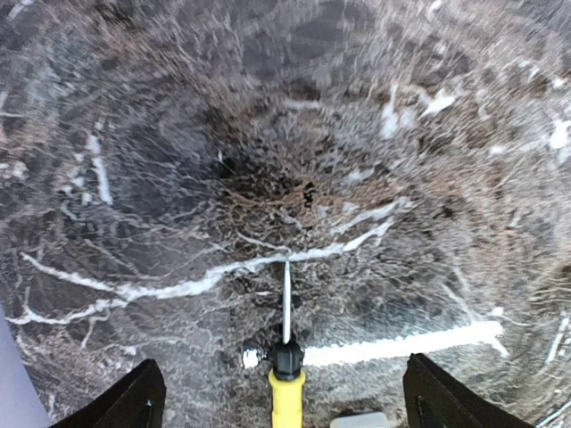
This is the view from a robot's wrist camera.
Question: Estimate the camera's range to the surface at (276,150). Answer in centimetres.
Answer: about 13.7cm

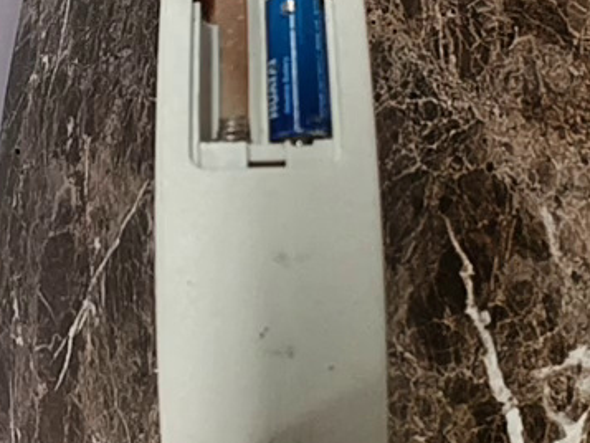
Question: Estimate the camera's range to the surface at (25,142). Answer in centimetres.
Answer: about 45.9cm

